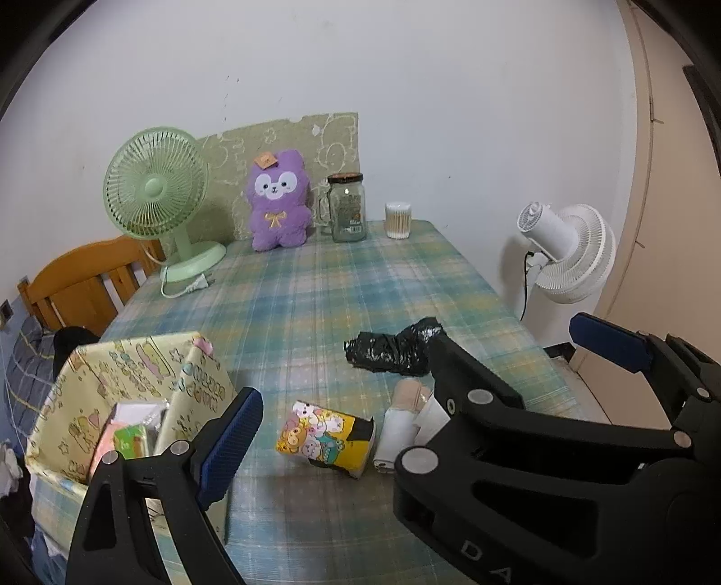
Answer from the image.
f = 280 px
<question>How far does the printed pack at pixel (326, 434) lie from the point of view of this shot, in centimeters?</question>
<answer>It's roughly 20.3 centimeters from the lens.</answer>
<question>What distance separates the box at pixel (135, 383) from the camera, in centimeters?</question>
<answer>Depth: 20.6 centimeters.</answer>
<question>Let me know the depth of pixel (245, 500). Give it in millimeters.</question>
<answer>Maybe 174 millimeters.</answer>
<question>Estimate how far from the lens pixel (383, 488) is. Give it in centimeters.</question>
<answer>It's roughly 18.6 centimeters from the lens.</answer>
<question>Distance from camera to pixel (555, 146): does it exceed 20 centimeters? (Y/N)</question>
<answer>Y</answer>
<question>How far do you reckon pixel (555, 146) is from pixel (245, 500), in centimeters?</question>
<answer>Straight line: 100.8 centimeters.</answer>
